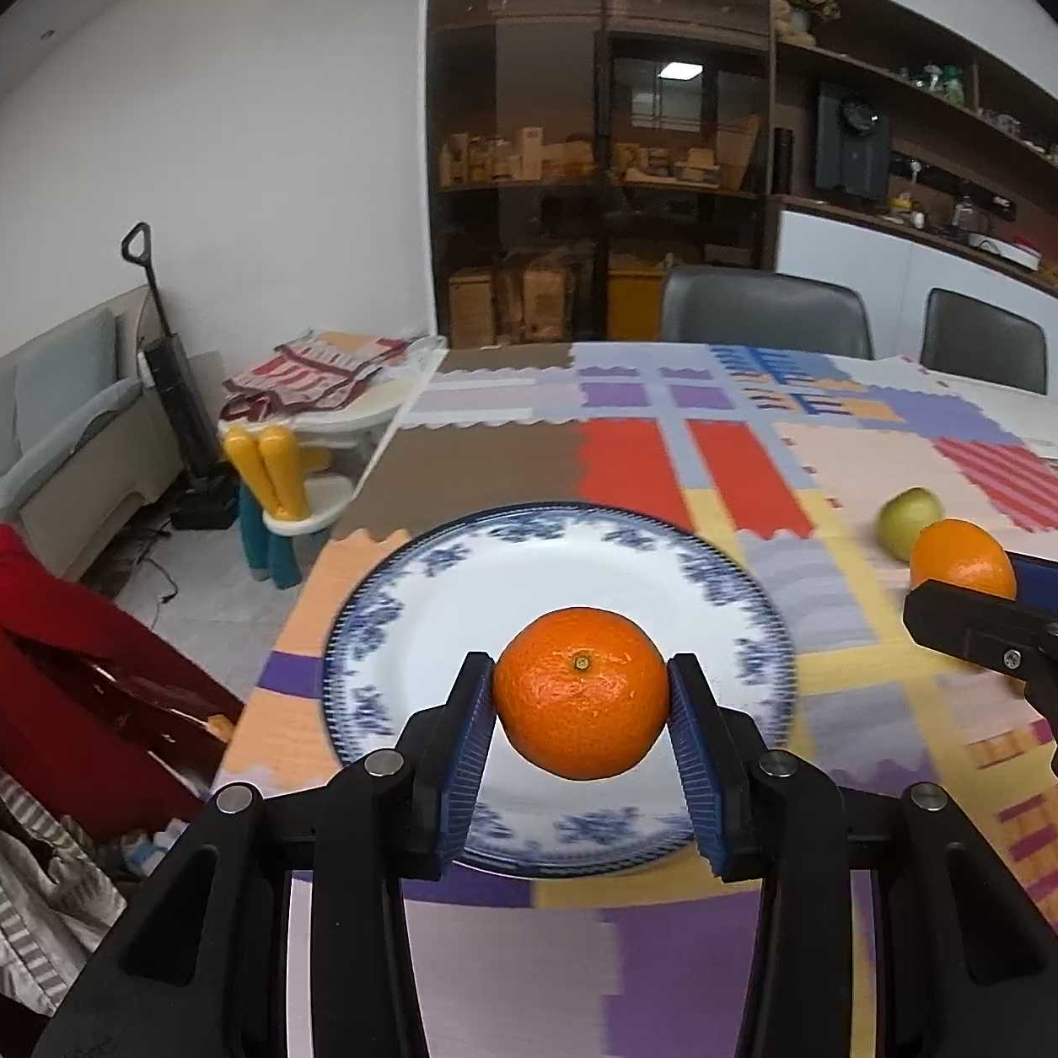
(1) To get the patchwork cloth located at (x=776, y=454) onto the mandarin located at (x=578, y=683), is the required image direction down or up?
Solution: down
(2) Is the mandarin too wide relative to a 17 mm gripper opening?
Solution: yes
(3) Would carrying the patchwork cloth located at (x=776, y=454) to the mandarin move it farther from the camera or closer to the camera?
Solution: closer
(4) quick one: does the blue-and-white plate located at (x=461, y=588) move right or left to get to the patchwork cloth located at (x=776, y=454)?
Solution: right
(5) From the mandarin located at (x=578, y=683), in which camera directions and by how much does the blue-and-white plate located at (x=461, y=588) lie? Left/right, up/down, forward/back please.
Solution: left by 64 mm, then up by 2 mm, then forward by 172 mm
